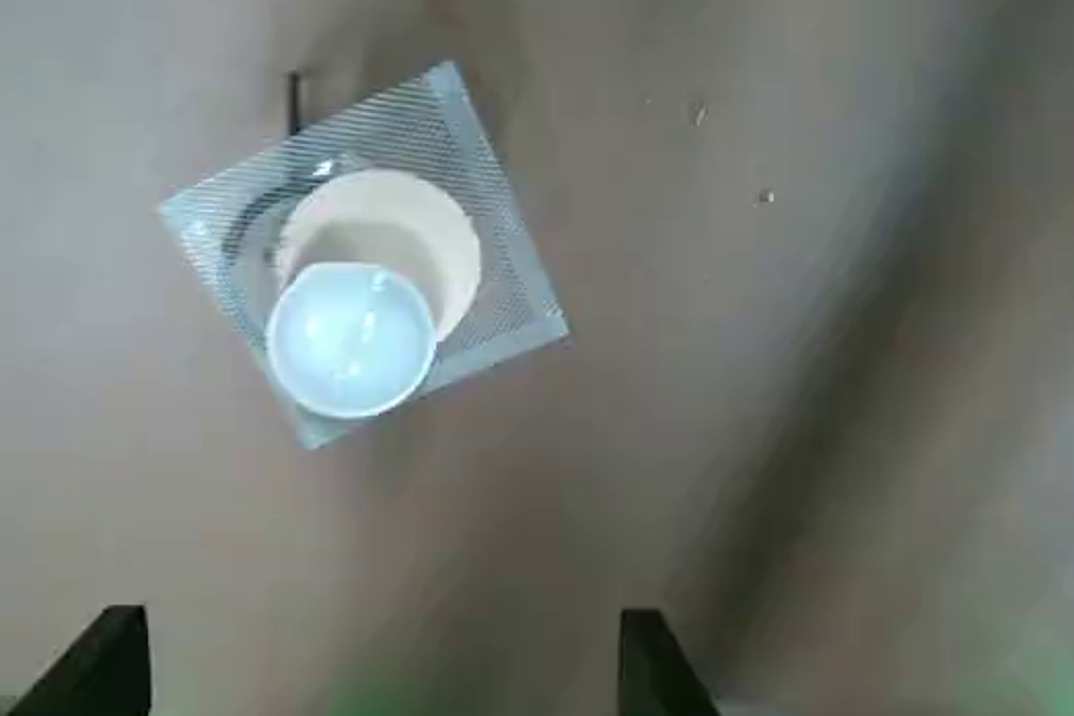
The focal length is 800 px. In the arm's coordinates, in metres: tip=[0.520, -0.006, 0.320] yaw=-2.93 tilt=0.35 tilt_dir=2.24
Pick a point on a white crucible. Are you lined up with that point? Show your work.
White crucible: at (354, 340)
Where the gripper would land: (347, 304)
Gap right in the image ≈ 0.002 m
Gap up in the image ≈ -0.015 m
Image right, in the arm's axes = (cos(yaw), sin(yaw)) = (cos(-2.93), sin(-2.93)) = (-0.978, -0.210)
Image up, in the arm's axes = (-sin(yaw), cos(yaw)) = (0.210, -0.978)
Move = gap right × image right + gap up × image up = 0.002 × (-0.978, -0.210) + (-0.015) × (0.210, -0.978) = (-0.005, 0.014) m
Target = tip + move = (0.520, -0.006) + (-0.005, 0.014) = (0.515, 0.008) m
Distance to move = √((-0.005)² + 0.014²) = 0.015 m
Lined up (within 0.02 m)? 0.015 < 0.02, so yes
